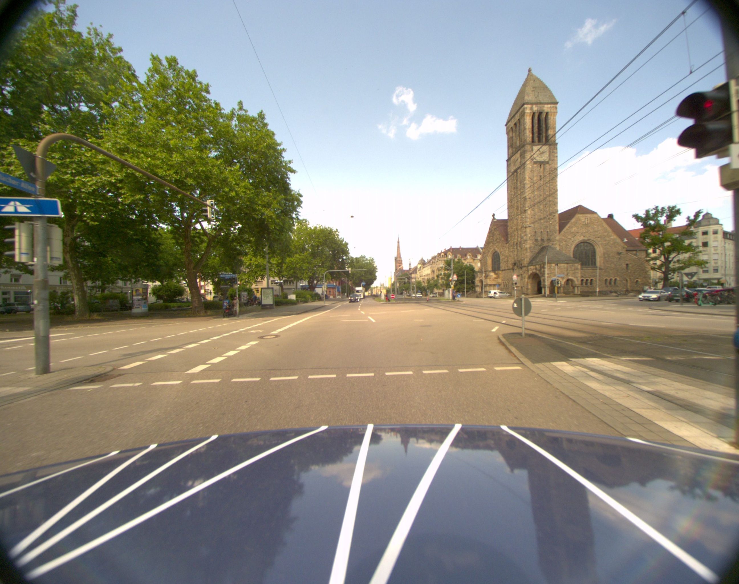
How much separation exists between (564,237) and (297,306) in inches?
2298

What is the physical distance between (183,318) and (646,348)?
26241mm

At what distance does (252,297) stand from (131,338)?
29.8 metres

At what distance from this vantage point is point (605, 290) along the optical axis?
56.7 m

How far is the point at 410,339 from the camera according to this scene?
883 centimetres

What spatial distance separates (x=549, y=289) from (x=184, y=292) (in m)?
63.1

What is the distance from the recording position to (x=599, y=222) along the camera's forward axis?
2238 inches

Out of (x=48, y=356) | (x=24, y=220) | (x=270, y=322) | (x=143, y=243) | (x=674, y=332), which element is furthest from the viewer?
(x=143, y=243)

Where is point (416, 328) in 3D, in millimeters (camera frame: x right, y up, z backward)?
(1954, -1453, -11202)

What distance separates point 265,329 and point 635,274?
79.4m

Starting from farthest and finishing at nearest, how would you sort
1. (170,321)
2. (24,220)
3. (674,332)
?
(170,321) > (674,332) > (24,220)

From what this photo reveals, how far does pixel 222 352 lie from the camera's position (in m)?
7.83

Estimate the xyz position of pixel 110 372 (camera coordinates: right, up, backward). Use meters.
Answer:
(-6.04, -1.81, -6.03)

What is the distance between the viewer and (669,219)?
68.7 m

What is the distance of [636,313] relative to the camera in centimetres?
1666

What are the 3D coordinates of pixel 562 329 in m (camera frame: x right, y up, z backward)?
(7.61, -1.36, -10.30)

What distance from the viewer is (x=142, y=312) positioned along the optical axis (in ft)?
71.3

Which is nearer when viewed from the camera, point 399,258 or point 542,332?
point 542,332

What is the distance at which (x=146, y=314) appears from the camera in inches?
862

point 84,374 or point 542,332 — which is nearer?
point 84,374

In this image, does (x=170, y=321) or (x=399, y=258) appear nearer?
(x=170, y=321)

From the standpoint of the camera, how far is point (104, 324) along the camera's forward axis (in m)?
17.7

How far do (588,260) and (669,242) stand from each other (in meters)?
33.3
